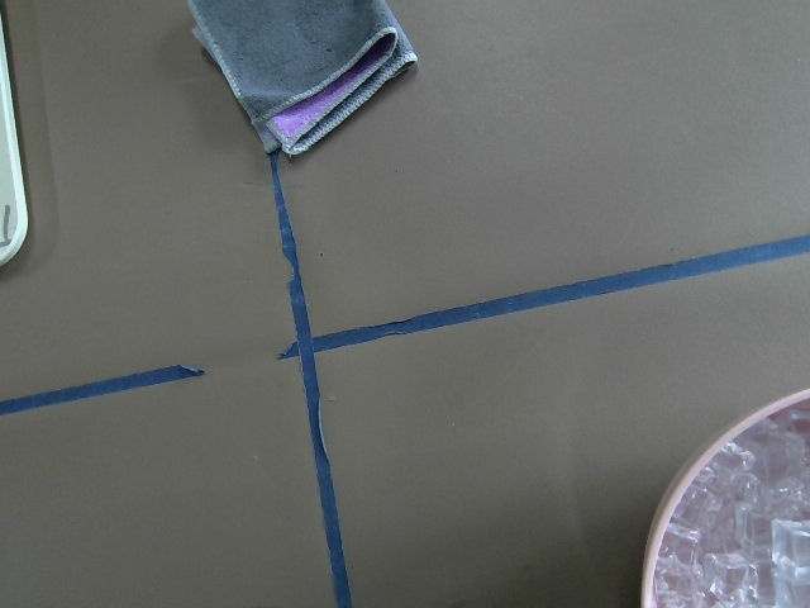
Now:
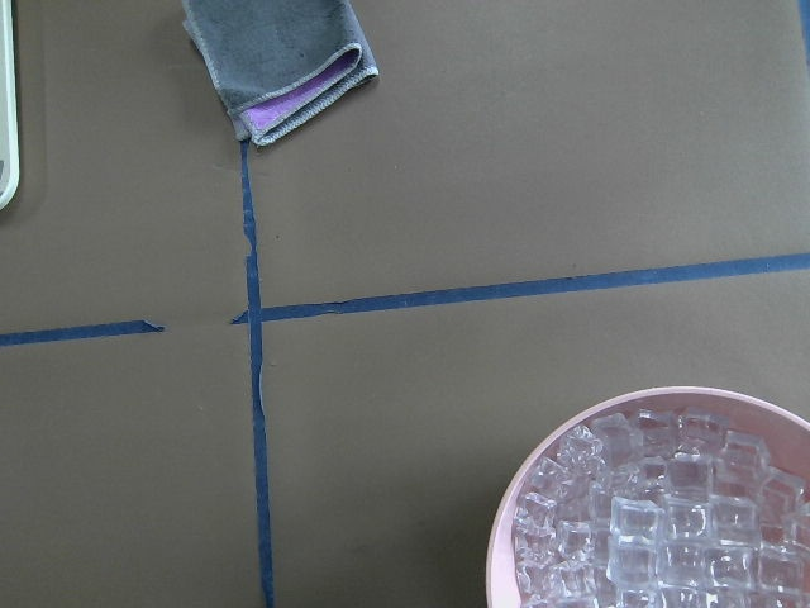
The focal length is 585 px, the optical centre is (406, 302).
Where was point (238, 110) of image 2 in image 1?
[264, 119]
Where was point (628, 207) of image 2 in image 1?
[727, 175]
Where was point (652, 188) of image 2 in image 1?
[752, 151]
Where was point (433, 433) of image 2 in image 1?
[529, 462]
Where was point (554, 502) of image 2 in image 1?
[699, 533]
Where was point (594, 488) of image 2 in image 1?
[743, 510]
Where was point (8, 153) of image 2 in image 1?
[13, 197]
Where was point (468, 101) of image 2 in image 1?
[524, 79]
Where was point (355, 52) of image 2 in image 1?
[390, 38]
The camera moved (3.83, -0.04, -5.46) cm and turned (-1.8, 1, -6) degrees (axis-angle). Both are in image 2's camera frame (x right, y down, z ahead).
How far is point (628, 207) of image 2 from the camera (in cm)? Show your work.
Same point in image 1: (727, 175)
Lens distortion: small
Corrected for the turn = (727, 175) rotated by (1.8, -1, 6) degrees = (728, 191)
Shift in x = 728 − 628 = 100 px
Pixels from centre = 728 − 406 = 322 px
Depth = (focal length × move right − pixels from centre × move ahead) ÷ shift = (585 × 3.83 − 322 × (-5.46)) ÷ 100 = (2240.55 − (-1758.12)) ÷ 100 = 3998.67 ÷ 100 = 40.0 cm
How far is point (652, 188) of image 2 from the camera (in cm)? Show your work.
Same point in image 1: (752, 151)
Lens distortion: small
Corrected for the turn = (752, 151) rotated by (1.8, -1, 6) degrees = (756, 169)
Shift in x = 756 − 652 = 104 px
Pixels from centre = 756 − 406 = 350 px
Depth = (focal length × move right − pixels from centre × move ahead) ÷ shift = (585 × 3.83 − 350 × (-5.46)) ÷ 104 = (2240.55 − (-1911)) ÷ 104 = 4151.55 ÷ 104 = 39.9 cm
